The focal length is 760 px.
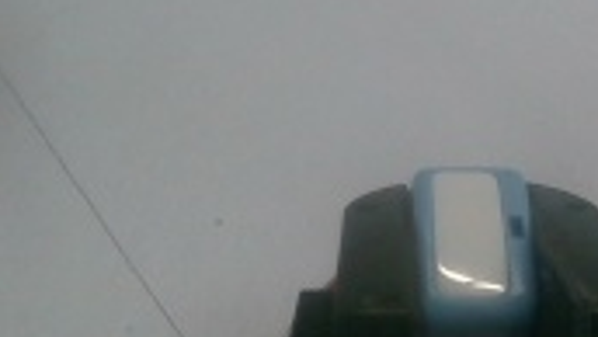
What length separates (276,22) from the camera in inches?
8.86

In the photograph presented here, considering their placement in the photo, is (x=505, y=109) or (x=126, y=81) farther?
(x=126, y=81)

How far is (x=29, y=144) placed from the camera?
0.208 meters

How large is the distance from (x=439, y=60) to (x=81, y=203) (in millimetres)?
99

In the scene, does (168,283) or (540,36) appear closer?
(168,283)

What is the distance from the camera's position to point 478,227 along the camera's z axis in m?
0.090

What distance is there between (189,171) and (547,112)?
91mm

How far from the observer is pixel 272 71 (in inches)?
8.36

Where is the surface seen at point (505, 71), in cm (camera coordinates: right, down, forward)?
(5.6, -2.6, 19.9)

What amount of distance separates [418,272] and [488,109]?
11.5 centimetres

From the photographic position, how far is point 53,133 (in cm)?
20.9

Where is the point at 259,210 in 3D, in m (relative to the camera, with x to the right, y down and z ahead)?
(-0.009, 0.010, 0.182)

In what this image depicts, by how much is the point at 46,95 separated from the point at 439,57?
0.355 ft

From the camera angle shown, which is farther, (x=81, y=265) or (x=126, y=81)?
(x=126, y=81)

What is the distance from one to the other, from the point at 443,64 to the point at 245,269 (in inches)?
3.13

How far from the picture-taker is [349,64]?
0.689ft

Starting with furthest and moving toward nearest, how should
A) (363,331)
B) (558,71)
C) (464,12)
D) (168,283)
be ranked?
(464,12), (558,71), (168,283), (363,331)

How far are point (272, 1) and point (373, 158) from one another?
0.229 feet

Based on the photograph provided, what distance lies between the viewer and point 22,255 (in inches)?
7.26

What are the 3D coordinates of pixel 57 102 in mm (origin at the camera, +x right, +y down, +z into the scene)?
(-64, -18, 216)

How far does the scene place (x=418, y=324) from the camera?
7.6cm

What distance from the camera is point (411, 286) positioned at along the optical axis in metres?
0.080

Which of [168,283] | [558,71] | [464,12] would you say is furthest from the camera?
[464,12]
